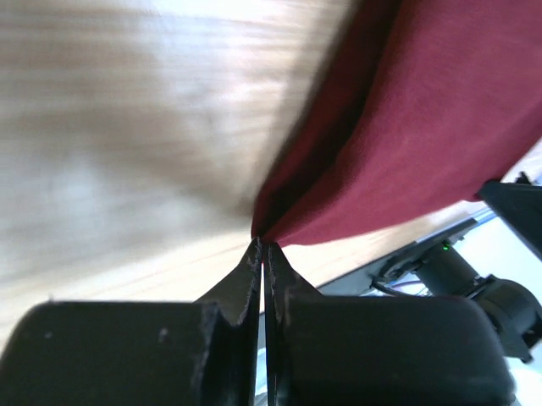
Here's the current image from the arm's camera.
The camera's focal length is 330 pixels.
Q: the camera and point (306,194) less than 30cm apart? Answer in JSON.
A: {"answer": true}
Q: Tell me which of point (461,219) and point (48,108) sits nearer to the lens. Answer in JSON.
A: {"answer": "point (48,108)"}
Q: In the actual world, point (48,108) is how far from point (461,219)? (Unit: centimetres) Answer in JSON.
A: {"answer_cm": 50.7}
